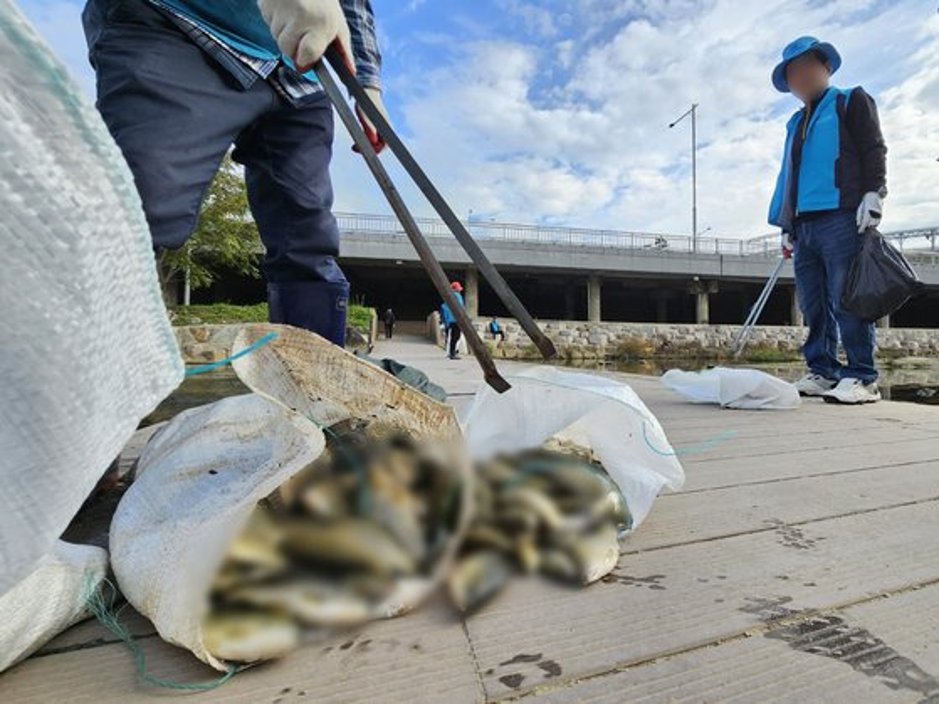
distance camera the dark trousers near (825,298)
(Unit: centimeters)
329.5

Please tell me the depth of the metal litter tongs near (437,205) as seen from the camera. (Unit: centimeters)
91.4

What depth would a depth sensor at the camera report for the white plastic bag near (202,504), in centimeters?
81.3

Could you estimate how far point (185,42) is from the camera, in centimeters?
125.5

